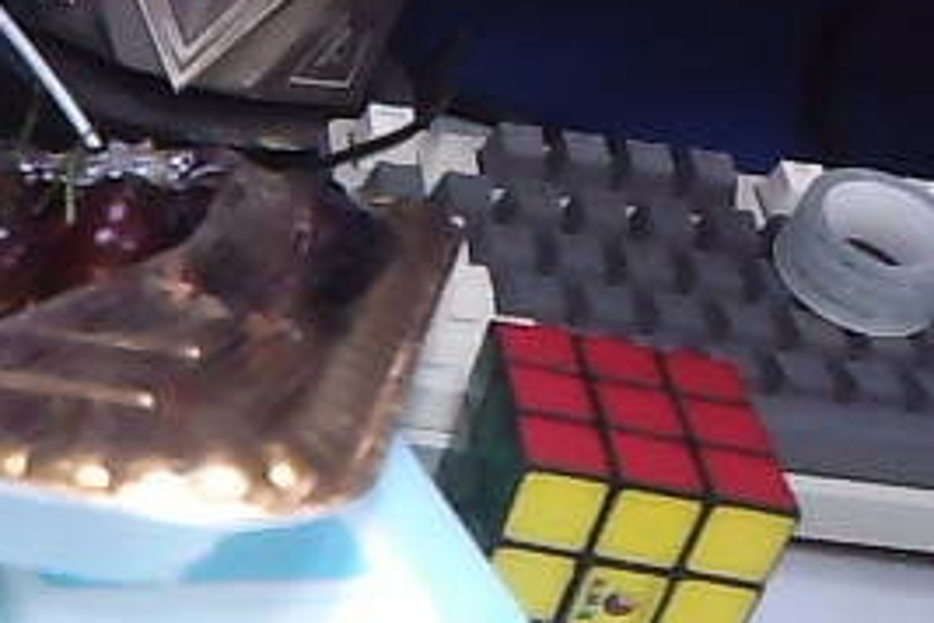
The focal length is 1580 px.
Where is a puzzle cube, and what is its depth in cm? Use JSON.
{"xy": [613, 477], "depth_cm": 30.8}
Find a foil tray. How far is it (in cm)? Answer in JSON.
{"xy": [194, 397], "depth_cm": 21.9}
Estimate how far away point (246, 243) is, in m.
0.32
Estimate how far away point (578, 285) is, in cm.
41.0
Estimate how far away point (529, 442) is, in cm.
31.2
